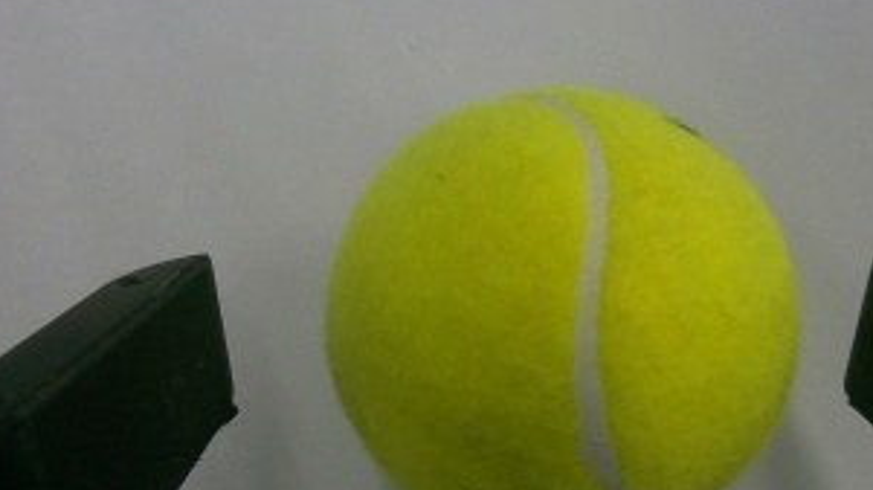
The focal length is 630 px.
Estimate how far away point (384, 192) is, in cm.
8.2
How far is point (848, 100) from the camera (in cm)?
13.6
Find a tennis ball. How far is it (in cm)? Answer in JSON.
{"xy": [564, 320], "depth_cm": 6.6}
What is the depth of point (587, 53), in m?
0.140
